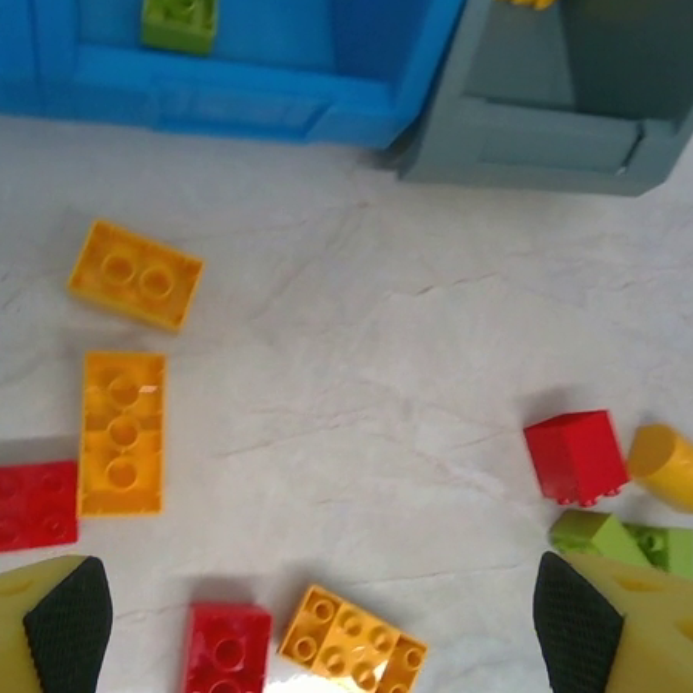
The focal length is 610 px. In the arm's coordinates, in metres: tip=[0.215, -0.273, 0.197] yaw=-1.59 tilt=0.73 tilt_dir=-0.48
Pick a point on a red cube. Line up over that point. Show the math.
Red cube: pixel (576, 456)
Where the gripper would land: (162, 516)
Offset right in the image: about 0.193 m
Offset up in the image: about 0.026 m
Image right, in the arm's axes = (cos(yaw), sin(yaw)) = (cos(-1.59), sin(-1.59)) = (-0.019, -1.000)
Image up, in the arm's axes = (-sin(yaw), cos(yaw)) = (1.000, -0.019)
Move = offset right * image right + offset up * image up = 0.193 * (-0.019, -1.000) + 0.026 * (1.000, -0.019) = (0.022, -0.193) m
Target = tip + move = (0.215, -0.273) + (0.022, -0.193) = (0.237, -0.466) m
Length of the move = sqrt(0.022^2 + (-0.193)^2) = 0.194 m
Lined up to begin with (within 0.02 m)? 0.194 >= 0.02, so no
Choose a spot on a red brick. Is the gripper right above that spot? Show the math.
Red brick: pixel (218, 673)
Where the gripper would land: (162, 516)
Offset right in the image: about 0.021 m
Offset up in the image: about -0.060 m
Image right, in the arm's axes = (cos(yaw), sin(yaw)) = (cos(-1.59), sin(-1.59)) = (-0.019, -1.000)
Image up, in the arm's axes = (-sin(yaw), cos(yaw)) = (1.000, -0.019)
Move = offset right * image right + offset up * image up = 0.021 * (-0.019, -1.000) + (-0.060) * (1.000, -0.019) = (-0.060, -0.020) m
Target = tip + move = (0.215, -0.273) + (-0.060, -0.020) = (0.155, -0.293) m
Length of the move = sqrt((-0.060)^2 + (-0.020)^2) = 0.063 m
Lined up (within 0.02 m)? 0.063 >= 0.02, so no
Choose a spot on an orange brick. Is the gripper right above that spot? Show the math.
Orange brick: pixel (354, 647)
Where the gripper would land: (162, 516)
Offset right in the image: about 0.079 m
Offset up in the image: about -0.055 m
Image right, in the arm's axes = (cos(yaw), sin(yaw)) = (cos(-1.59), sin(-1.59)) = (-0.019, -1.000)
Image up, in the arm's axes = (-sin(yaw), cos(yaw)) = (1.000, -0.019)
Move = offset right * image right + offset up * image up = 0.079 * (-0.019, -1.000) + (-0.055) * (1.000, -0.019) = (-0.057, -0.078) m
Target = tip + move = (0.215, -0.273) + (-0.057, -0.078) = (0.158, -0.351) m
Length of the move = sqrt((-0.057)^2 + (-0.078)^2) = 0.097 m
Lined up (within 0.02 m)? 0.097 >= 0.02, so no
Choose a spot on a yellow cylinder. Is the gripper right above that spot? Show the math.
Yellow cylinder: pixel (678, 466)
Where the gripper would land: (162, 516)
Offset right in the image: about 0.262 m
Offset up in the image: about 0.020 m
Image right, in the arm's axes = (cos(yaw), sin(yaw)) = (cos(-1.59), sin(-1.59)) = (-0.019, -1.000)
Image up, in the arm's axes = (-sin(yaw), cos(yaw)) = (1.000, -0.019)
Move = offset right * image right + offset up * image up = 0.262 * (-0.019, -1.000) + 0.020 * (1.000, -0.019) = (0.015, -0.262) m
Target = tip + move = (0.215, -0.273) + (0.015, -0.262) = (0.230, -0.535) m
Length of the move = sqrt(0.015^2 + (-0.262)^2) = 0.262 m
Lined up (within 0.02 m)? 0.262 >= 0.02, so no
